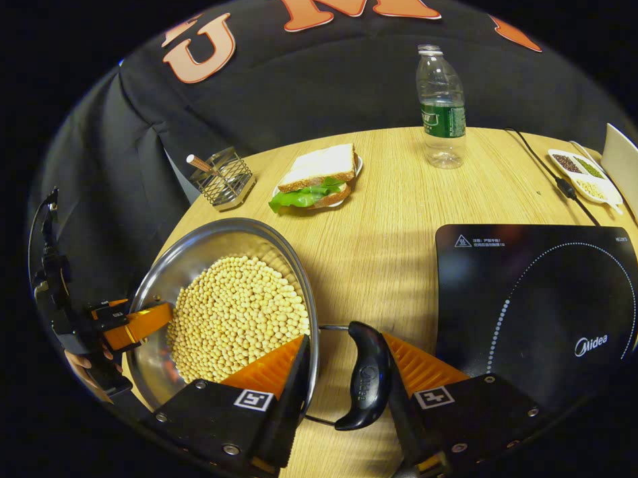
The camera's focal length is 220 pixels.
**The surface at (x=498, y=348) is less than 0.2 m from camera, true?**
yep

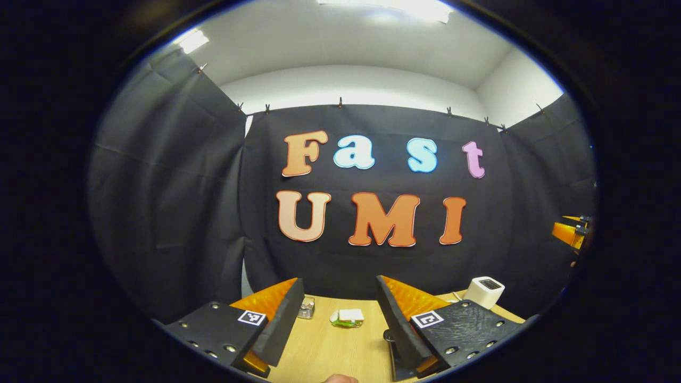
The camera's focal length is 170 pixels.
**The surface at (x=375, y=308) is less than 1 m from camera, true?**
yep

